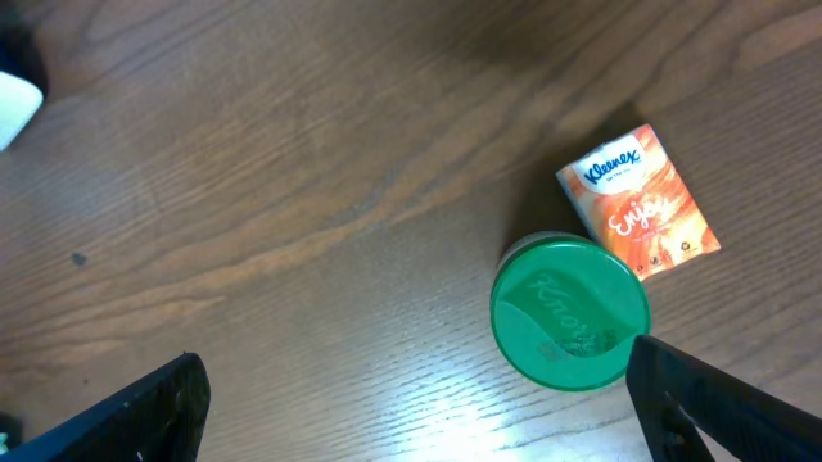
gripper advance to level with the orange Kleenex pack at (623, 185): 13.6 centimetres
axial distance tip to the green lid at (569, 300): 7.3 centimetres
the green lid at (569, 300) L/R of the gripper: right
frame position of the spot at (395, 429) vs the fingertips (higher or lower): lower
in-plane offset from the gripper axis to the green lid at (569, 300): right: 6.7 centimetres, down: 2.7 centimetres
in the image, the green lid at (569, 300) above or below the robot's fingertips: above
